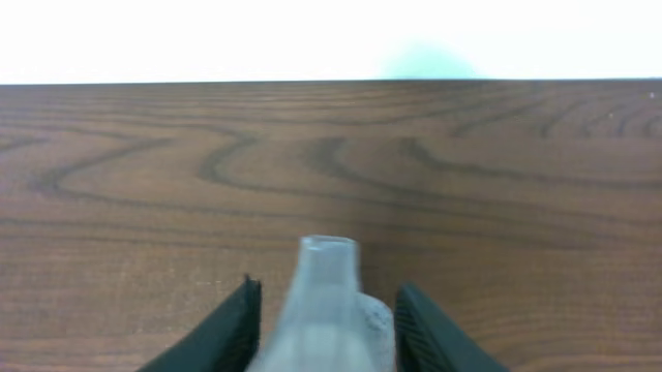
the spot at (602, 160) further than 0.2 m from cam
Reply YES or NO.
YES

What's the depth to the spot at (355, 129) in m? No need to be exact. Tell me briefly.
Looks like 0.29 m.

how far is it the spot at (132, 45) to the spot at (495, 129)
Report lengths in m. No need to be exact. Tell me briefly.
Roughly 0.32 m in a straight line.

